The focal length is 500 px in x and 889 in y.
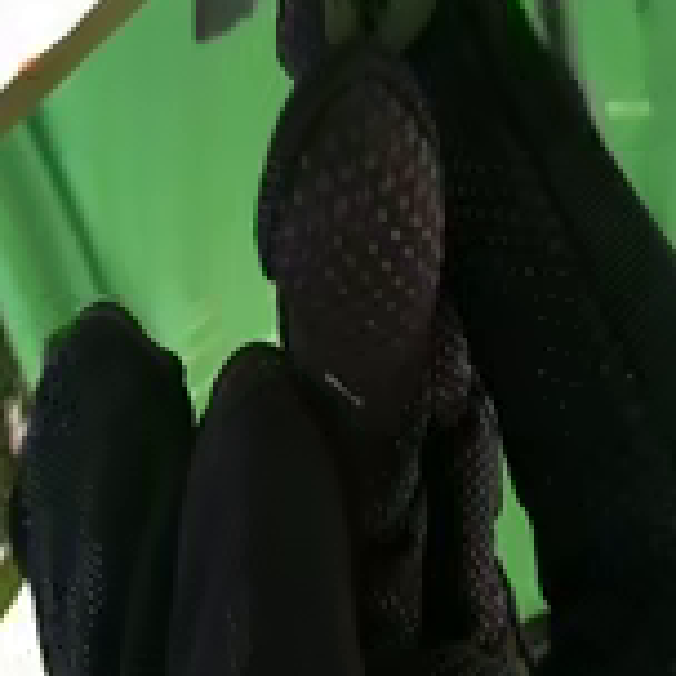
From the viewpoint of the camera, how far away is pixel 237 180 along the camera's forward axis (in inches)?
48.08

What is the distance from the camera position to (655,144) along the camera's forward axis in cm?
117.5

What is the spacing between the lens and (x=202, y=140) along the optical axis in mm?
1205

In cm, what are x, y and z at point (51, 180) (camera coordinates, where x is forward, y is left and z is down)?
(125.0, 74.6, -23.1)

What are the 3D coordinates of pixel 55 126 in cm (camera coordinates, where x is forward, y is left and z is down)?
(121.9, 71.5, -30.1)

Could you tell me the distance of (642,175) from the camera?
3.940 feet

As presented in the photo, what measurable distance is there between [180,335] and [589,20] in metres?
1.06

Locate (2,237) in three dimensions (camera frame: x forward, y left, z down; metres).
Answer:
(1.210, 0.854, -0.144)

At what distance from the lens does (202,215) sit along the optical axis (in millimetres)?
1240

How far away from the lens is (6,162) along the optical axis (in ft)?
3.97

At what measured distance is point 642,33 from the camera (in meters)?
1.16

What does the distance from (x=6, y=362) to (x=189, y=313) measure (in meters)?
1.74

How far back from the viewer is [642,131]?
1.19 meters

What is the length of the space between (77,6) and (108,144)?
1.02 m

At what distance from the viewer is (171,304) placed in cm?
128.0

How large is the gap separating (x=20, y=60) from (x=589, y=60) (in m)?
1.19
